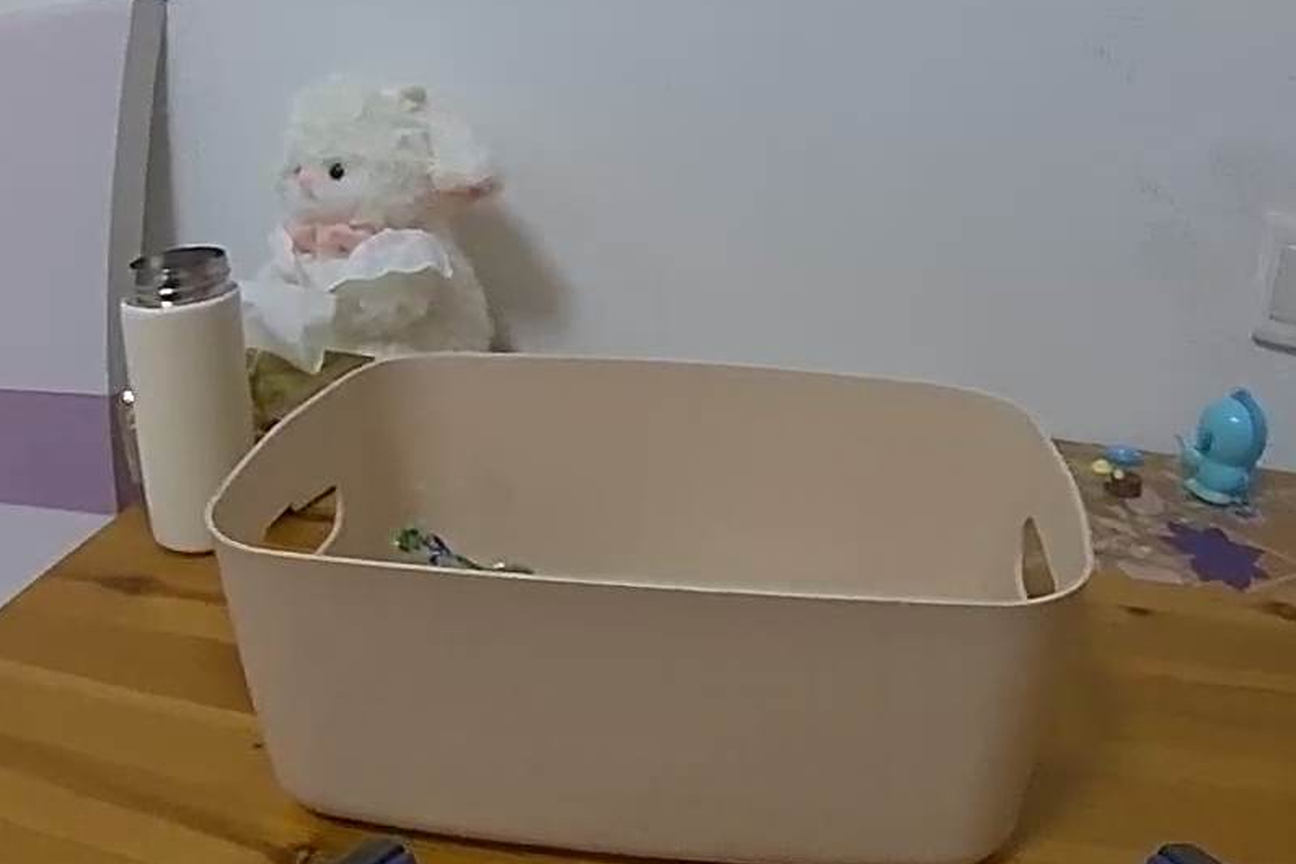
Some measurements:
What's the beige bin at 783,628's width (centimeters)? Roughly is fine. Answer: 26 cm
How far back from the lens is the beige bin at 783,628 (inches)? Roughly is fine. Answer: 14 in
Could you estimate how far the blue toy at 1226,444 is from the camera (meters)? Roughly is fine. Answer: 0.72 m
